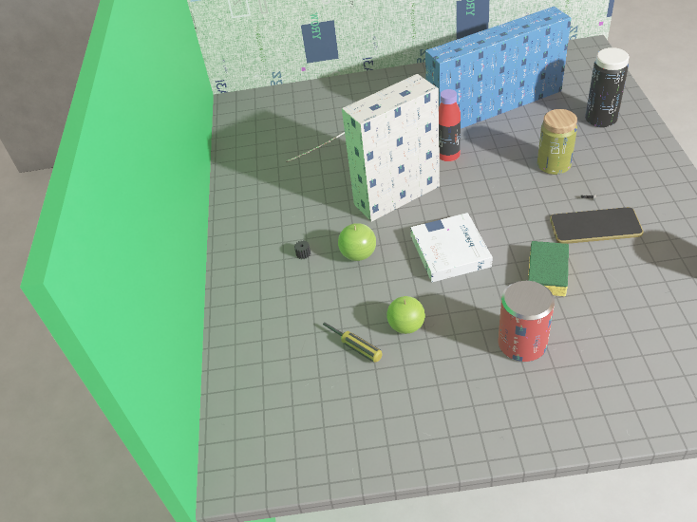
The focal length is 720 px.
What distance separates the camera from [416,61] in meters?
1.682

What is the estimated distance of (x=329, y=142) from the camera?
1.514 meters

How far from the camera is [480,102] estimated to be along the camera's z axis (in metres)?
1.475

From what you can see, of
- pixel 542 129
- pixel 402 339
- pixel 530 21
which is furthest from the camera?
pixel 530 21

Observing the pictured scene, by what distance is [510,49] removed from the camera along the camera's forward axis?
1416 mm

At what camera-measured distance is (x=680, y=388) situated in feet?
3.402

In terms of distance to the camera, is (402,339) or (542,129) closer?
(402,339)

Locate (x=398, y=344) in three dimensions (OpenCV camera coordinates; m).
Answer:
(0.079, 0.132, 1.141)

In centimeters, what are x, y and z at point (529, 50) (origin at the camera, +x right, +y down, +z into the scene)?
(35.9, -41.7, 143.9)

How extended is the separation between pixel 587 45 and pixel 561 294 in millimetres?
767

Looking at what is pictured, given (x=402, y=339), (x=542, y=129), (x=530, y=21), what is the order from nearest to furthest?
1. (x=402, y=339)
2. (x=542, y=129)
3. (x=530, y=21)

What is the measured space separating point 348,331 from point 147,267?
1.166 feet

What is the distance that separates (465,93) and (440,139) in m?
0.119

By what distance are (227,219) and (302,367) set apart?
39.0 cm

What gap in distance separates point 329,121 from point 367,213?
325 millimetres

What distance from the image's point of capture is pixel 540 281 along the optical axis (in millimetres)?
1161

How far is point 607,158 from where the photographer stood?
138.9cm

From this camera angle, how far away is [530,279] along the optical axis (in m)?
1.166

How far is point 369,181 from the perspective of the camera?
1270 mm

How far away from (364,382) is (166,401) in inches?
12.33

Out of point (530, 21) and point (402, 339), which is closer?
point (402, 339)

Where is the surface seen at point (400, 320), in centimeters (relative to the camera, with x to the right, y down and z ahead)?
(8.0, 9.2, 111.7)
